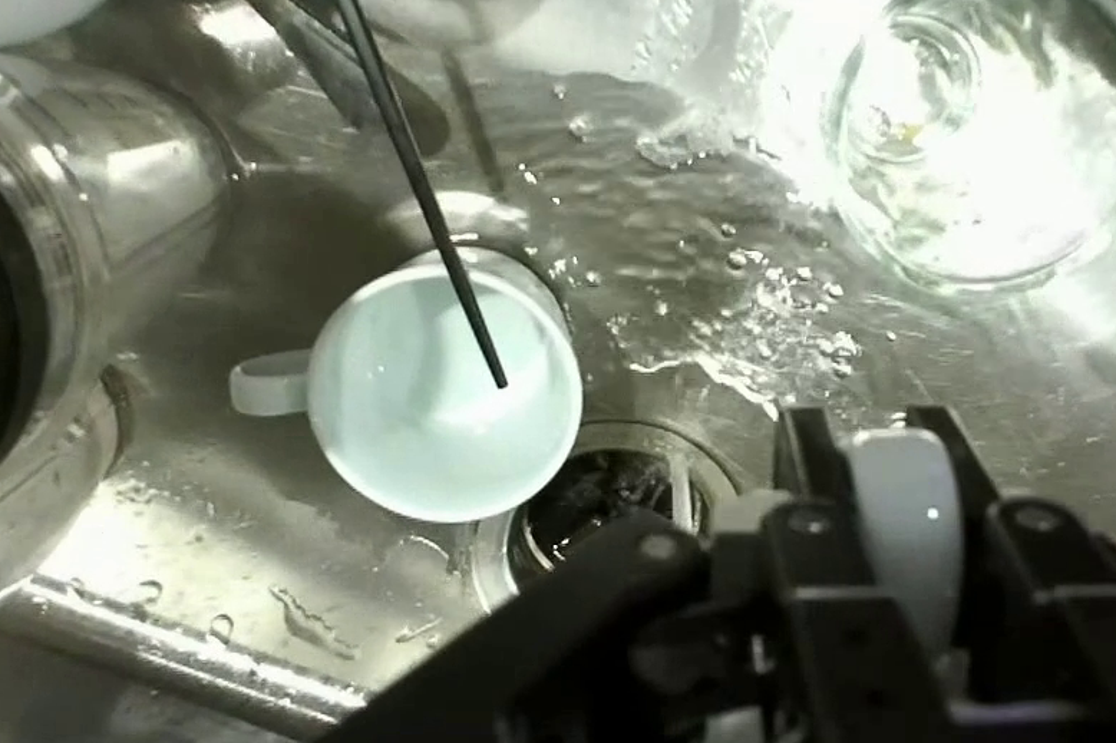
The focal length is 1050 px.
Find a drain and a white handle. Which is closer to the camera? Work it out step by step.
Drain: at (634, 469), depth ≈ 43.2 cm
White handle: at (270, 376), depth ≈ 34.2 cm
Depths: 34.2 < 43.2
Closer to the camera: white handle
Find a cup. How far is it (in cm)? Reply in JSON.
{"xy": [449, 445], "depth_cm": 39.0}
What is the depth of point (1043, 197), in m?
0.287
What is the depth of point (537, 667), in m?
0.101
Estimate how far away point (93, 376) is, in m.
0.234
